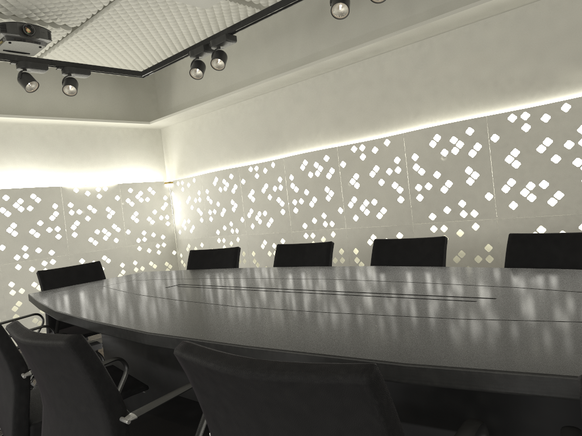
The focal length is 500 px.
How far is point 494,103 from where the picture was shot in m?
3.19

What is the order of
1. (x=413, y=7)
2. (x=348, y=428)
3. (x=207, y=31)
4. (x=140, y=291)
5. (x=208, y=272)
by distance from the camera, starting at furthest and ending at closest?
(x=207, y=31) → (x=413, y=7) → (x=208, y=272) → (x=140, y=291) → (x=348, y=428)

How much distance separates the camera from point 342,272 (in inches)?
90.1

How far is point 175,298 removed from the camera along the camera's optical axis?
82.4 inches

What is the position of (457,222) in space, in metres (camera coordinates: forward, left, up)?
(3.38, -1.12, -0.03)

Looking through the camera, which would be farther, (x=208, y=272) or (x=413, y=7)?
(x=413, y=7)

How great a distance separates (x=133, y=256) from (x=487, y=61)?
3.81m

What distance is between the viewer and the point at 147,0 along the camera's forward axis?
3463 mm

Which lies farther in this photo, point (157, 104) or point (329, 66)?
point (157, 104)

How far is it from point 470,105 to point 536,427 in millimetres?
2550

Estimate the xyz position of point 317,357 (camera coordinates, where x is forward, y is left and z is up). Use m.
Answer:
(1.10, -0.06, -0.30)

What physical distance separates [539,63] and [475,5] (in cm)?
51

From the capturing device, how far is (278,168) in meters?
4.45

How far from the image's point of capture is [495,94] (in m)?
3.18

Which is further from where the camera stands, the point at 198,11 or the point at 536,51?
the point at 198,11

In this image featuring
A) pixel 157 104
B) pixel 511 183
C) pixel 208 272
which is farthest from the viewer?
pixel 157 104

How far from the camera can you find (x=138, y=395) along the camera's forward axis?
2300 mm

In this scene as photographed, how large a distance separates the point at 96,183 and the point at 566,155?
4.23 metres

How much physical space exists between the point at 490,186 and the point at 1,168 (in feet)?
13.4

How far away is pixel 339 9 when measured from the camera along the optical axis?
8.11 ft

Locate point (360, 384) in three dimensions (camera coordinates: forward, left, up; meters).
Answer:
(0.68, -0.09, -0.22)

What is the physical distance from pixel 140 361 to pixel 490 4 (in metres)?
2.71

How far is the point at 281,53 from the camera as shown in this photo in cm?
439
